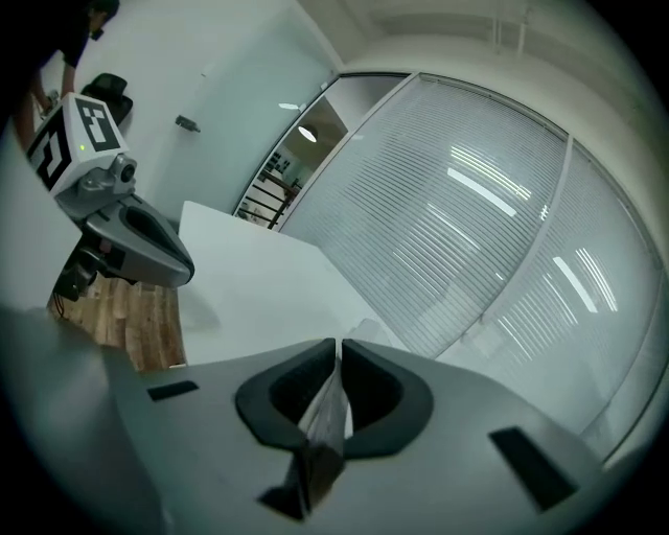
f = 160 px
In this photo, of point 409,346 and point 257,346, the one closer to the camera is point 257,346.
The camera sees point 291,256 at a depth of 20 inches.
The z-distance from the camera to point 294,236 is 36 inches.
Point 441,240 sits 21 inches from the camera.
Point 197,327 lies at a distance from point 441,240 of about 28 inches.
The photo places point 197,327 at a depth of 6 inches.
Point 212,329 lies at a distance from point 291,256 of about 14 inches.
